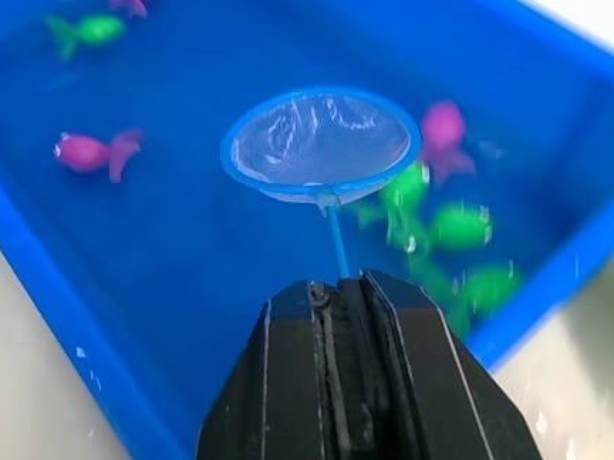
- If I'm looking through this camera, how far away is the spot at pixel (x=572, y=408)?
- roughly 198 mm
- Tell me the distance between the camera and the spot at pixel (x=95, y=263).
- roughly 233 mm
- Under 120 mm from the camera, the spot at pixel (x=17, y=334)? Return a boolean.
- false
- How much distance separates the camera from the spot at pixel (x=111, y=398)?
- roughly 138 mm
- What's the distance to the spot at pixel (x=419, y=234) from the camera position?
- roughly 218 mm
- So how far away from us is the spot at pixel (x=493, y=206) in this picture?
- roughly 224 mm
